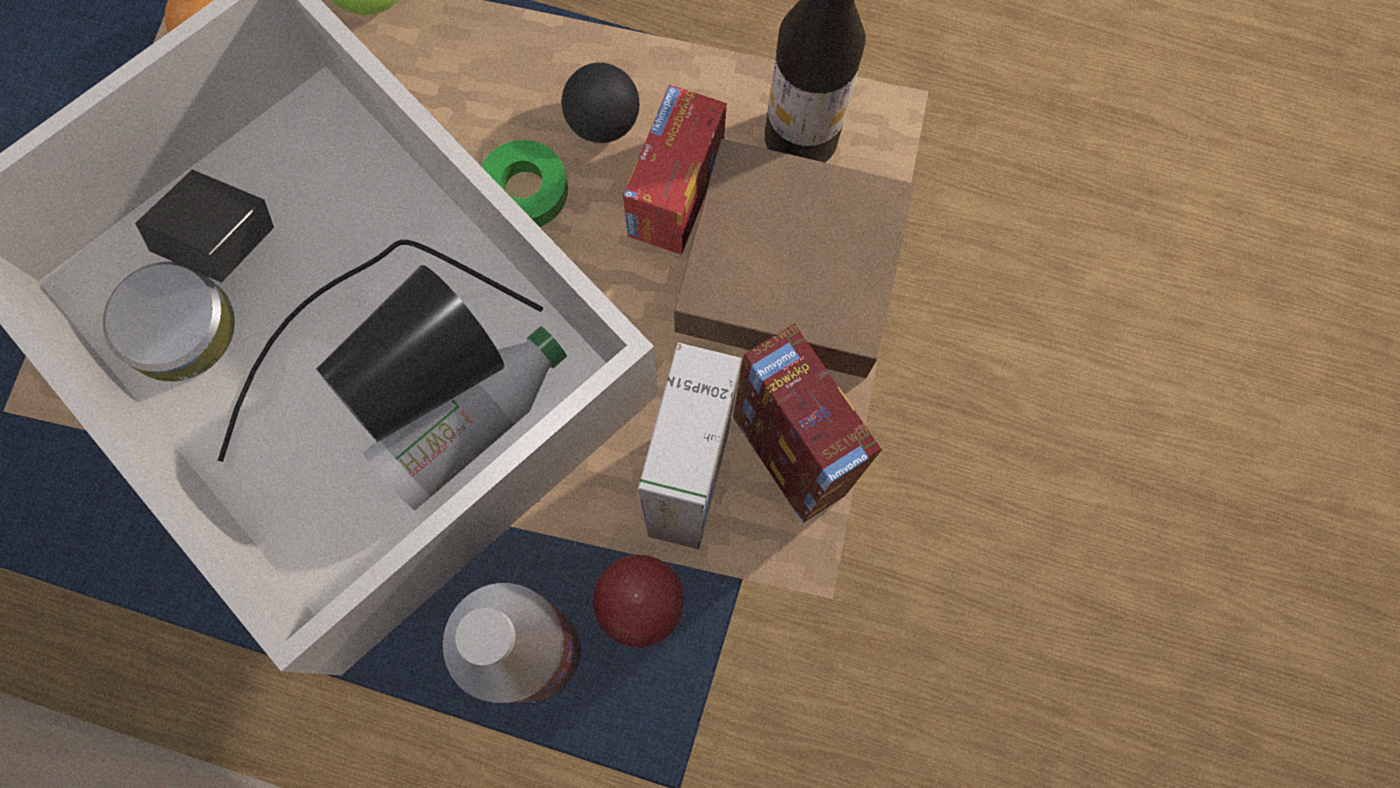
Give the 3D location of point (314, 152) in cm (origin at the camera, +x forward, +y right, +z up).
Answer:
(87.6, -30.6, 19.2)

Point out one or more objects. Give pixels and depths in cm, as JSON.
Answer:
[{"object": "cup", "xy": [410, 356], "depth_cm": 69.8}, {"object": "can", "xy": [168, 322], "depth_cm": 79.9}]

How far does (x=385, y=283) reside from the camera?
33.34 inches

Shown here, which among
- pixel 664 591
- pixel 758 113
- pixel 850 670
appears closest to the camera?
pixel 664 591

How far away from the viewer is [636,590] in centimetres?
73.3

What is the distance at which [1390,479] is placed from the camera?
5.202 feet

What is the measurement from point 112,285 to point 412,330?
30.7cm

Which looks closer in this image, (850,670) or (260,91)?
(260,91)

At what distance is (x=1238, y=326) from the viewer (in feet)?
5.397

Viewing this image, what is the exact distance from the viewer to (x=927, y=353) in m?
1.627

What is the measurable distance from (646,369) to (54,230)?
459mm

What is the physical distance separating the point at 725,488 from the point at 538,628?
0.222 m

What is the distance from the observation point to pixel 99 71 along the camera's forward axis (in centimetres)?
89.6

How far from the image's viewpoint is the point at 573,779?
1.461 metres

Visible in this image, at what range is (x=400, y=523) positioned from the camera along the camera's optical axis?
0.798m

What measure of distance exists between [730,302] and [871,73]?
1.080 metres

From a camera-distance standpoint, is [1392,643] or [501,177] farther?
[1392,643]

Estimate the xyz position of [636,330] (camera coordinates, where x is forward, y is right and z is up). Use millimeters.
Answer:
(716, -41, 41)
